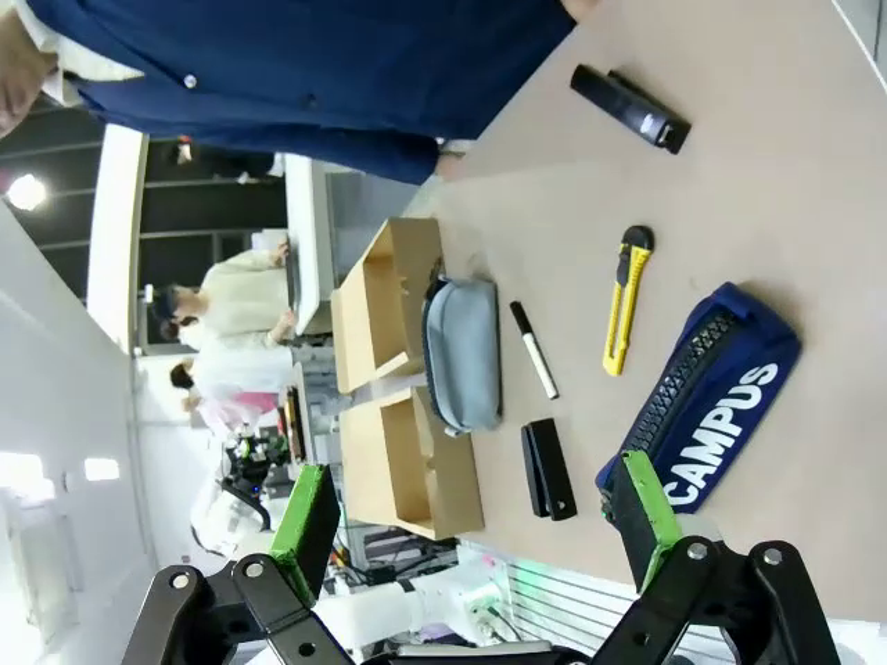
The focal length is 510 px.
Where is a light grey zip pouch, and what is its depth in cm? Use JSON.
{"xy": [460, 317], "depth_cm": 67.2}
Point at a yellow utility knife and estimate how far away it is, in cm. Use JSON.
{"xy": [635, 248], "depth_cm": 43.4}
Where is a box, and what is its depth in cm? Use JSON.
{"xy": [377, 304], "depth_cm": 96.6}
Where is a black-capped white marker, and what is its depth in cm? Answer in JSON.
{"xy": [516, 305], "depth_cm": 62.9}
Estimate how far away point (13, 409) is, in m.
2.196
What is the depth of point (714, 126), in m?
0.344
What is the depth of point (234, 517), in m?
1.068
